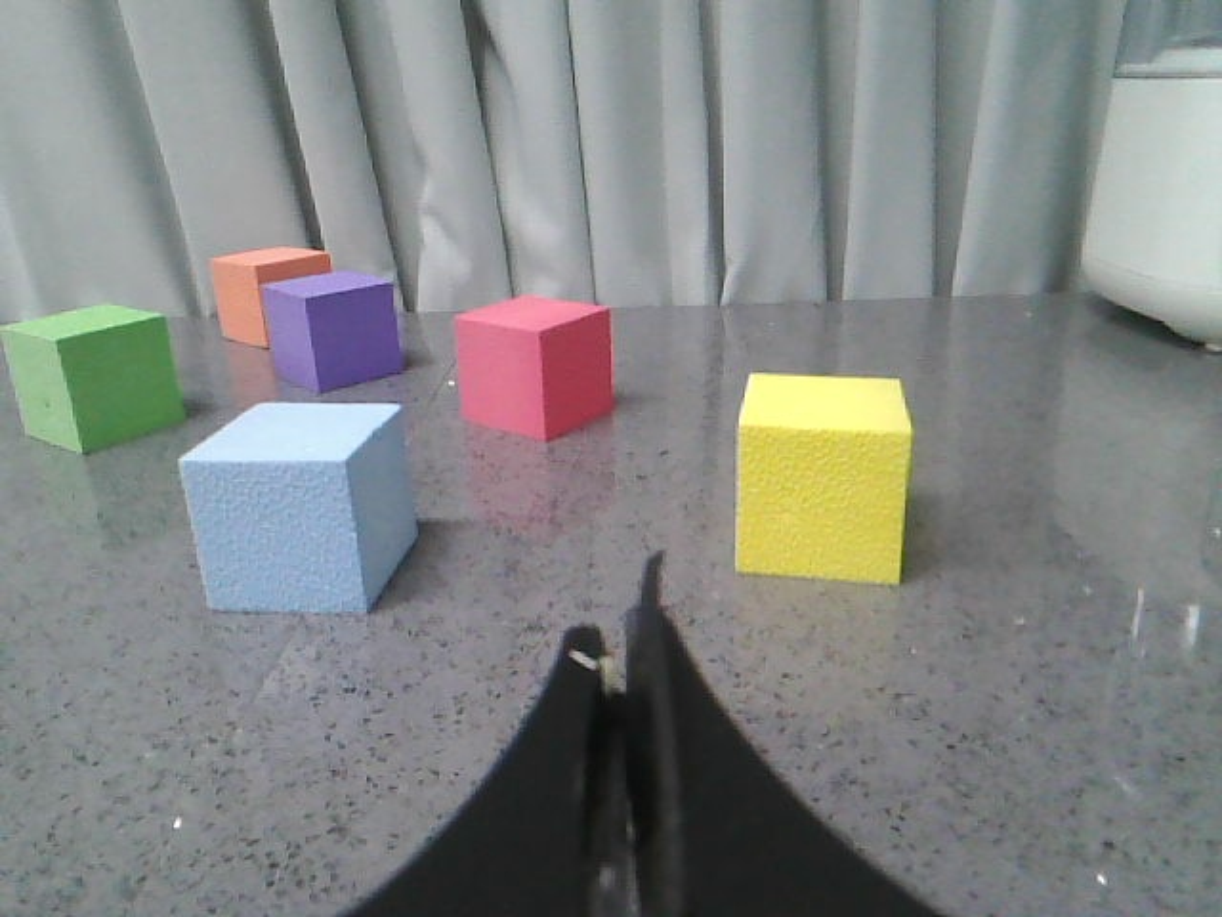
Prompt: Judging by the image, how wide do you think the top block @ (531, 352) is?
Response: around 84 mm

Prompt: I'm wondering whether the yellow cube is less wide than 100 mm. (Y/N)
Response: Y

Prompt: Depth reading at the yellow cube?
Response: around 329 mm

Prompt: At what distance from the camera does the top block @ (531, 352) appear?
Response: around 478 mm

